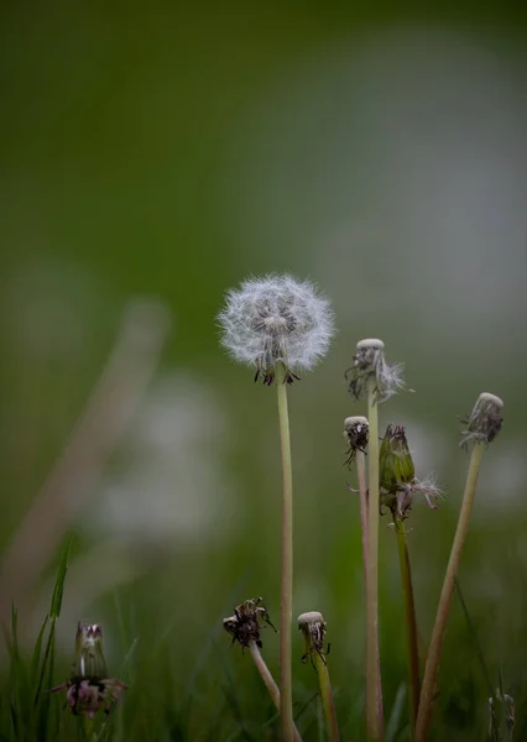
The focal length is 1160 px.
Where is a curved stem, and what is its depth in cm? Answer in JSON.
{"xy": [448, 597], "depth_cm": 41.4}
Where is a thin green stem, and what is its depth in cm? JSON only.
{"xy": [371, 579], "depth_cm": 41.5}
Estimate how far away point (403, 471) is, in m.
0.416
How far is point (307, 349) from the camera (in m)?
0.447
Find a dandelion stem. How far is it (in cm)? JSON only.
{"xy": [287, 560], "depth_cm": 41.3}
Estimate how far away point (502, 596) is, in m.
0.643
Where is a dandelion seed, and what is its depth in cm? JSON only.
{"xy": [276, 325], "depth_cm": 43.6}
